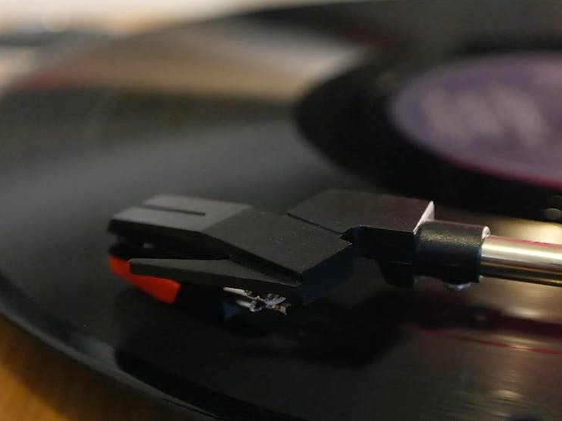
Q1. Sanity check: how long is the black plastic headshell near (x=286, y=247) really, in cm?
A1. Best guess, 5.1 cm.

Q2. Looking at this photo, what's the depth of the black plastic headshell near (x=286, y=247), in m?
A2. Somewhere near 0.189 m.

